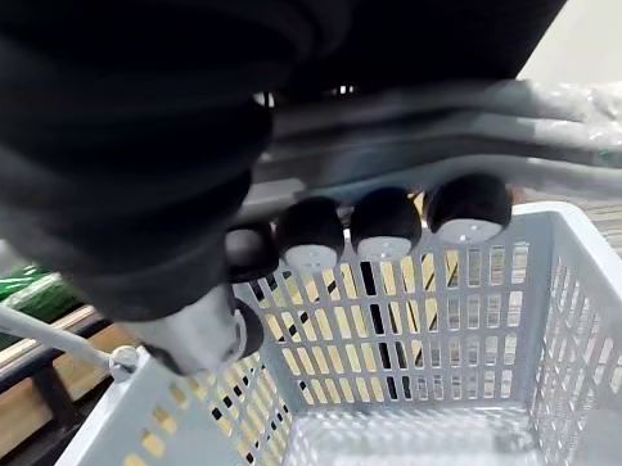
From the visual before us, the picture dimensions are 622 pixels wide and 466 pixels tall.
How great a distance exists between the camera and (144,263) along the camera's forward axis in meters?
0.061

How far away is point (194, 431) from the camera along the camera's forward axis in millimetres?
241

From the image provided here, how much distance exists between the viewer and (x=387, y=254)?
0.098m

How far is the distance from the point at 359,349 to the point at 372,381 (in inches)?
1.96

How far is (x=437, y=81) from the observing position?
0.268 ft

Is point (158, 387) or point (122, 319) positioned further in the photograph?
point (158, 387)

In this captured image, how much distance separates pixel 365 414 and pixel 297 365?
85 mm

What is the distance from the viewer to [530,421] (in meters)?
0.322

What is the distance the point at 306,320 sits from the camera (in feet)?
1.154

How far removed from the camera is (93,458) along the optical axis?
16.5 cm

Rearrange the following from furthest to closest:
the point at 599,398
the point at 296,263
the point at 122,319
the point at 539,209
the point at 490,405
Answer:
the point at 490,405, the point at 539,209, the point at 599,398, the point at 296,263, the point at 122,319

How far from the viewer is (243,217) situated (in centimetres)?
9.6

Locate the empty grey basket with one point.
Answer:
[410, 334]

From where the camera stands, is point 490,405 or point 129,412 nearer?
point 129,412

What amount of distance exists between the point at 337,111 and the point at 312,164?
0.039 feet

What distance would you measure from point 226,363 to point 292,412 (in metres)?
0.322

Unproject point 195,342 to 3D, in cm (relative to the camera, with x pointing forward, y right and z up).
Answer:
(8.1, -2.4, -2.3)

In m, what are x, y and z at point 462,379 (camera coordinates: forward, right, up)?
(0.336, 0.134, -0.130)
